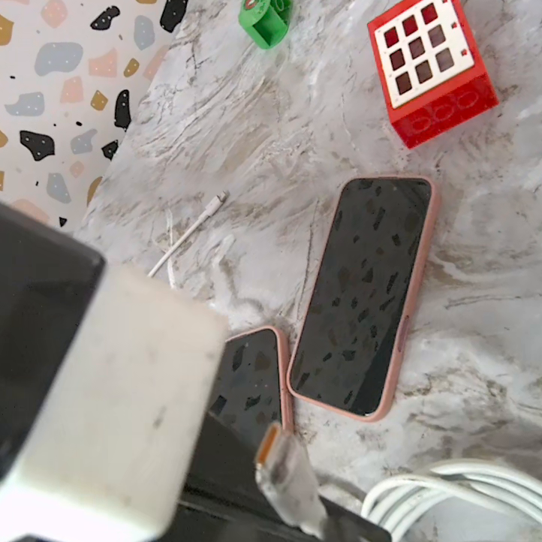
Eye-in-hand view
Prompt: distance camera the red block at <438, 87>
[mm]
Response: Roughly 320 mm from the viewpoint.

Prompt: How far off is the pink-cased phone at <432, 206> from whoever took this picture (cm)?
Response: Roughly 31.8 cm from the viewpoint.

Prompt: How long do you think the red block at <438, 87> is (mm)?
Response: My estimate is 97 mm.

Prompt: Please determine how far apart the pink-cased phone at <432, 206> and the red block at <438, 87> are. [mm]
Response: Estimated: 71 mm.

